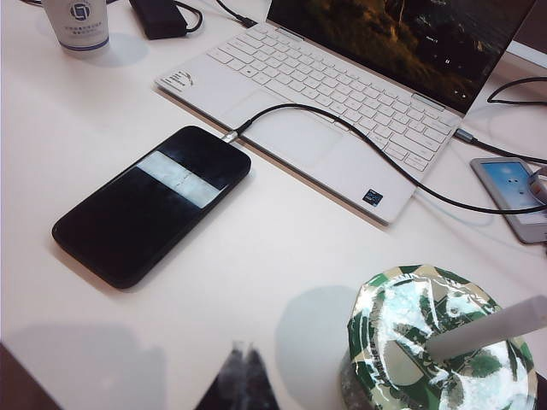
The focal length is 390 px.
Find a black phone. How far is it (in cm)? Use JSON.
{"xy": [130, 222], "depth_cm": 30.7}
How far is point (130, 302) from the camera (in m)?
0.278
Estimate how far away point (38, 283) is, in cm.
27.8
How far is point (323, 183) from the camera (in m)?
0.367
